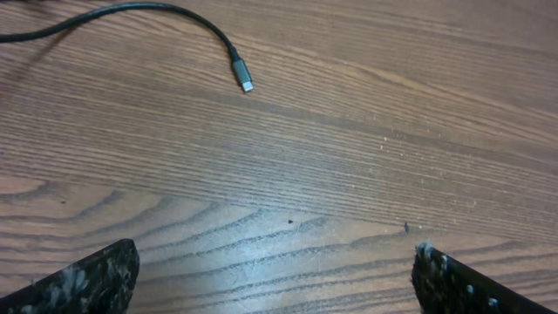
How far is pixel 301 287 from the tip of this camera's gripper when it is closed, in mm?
105

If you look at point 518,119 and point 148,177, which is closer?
point 148,177

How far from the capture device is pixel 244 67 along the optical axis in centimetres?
24.0

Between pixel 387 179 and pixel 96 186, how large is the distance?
21.6 centimetres

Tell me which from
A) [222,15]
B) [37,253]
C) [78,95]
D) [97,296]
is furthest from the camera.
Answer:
[222,15]

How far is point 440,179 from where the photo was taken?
0.25 meters

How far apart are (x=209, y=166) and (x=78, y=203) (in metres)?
0.08

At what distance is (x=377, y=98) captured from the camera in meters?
0.28

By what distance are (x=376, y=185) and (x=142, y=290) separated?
0.597ft

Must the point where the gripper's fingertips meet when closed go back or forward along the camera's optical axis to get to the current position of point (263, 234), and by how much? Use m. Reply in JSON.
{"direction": "forward", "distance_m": 0.098}

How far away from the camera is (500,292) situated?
0.207 ft

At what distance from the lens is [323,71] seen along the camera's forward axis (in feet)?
0.89

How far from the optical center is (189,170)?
199 millimetres

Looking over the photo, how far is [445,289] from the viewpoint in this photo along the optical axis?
0.08 m

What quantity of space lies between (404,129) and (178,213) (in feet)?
0.70

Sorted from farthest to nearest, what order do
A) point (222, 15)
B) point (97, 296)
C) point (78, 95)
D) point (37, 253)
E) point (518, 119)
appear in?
point (518, 119) > point (222, 15) > point (78, 95) > point (37, 253) > point (97, 296)

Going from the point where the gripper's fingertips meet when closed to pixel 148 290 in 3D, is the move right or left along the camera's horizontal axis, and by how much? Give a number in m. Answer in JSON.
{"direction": "left", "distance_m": 0.075}

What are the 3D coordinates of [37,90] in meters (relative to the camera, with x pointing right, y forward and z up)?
(-0.168, 0.195, 0.047)

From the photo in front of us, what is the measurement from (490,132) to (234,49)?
0.28m

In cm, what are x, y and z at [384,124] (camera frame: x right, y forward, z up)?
(9.8, 26.4, 3.1)

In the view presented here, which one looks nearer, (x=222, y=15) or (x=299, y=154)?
(x=299, y=154)

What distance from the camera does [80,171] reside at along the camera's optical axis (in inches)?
7.10

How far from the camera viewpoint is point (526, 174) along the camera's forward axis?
285mm

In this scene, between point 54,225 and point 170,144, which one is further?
point 170,144

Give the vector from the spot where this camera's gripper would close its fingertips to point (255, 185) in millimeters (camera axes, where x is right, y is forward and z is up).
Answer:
(-17, 111, 13)

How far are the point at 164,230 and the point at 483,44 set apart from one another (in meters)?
0.44

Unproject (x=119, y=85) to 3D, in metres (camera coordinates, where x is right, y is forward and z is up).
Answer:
(-0.121, 0.212, 0.055)
